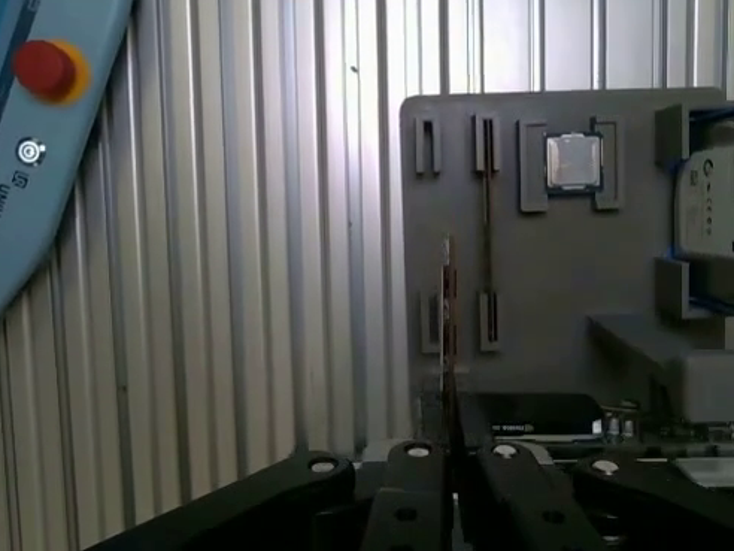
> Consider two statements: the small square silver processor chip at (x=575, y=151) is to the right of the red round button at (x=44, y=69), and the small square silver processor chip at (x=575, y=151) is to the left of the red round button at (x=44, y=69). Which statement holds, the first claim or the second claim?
The first claim
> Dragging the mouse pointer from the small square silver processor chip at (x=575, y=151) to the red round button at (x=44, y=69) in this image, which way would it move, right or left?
Left
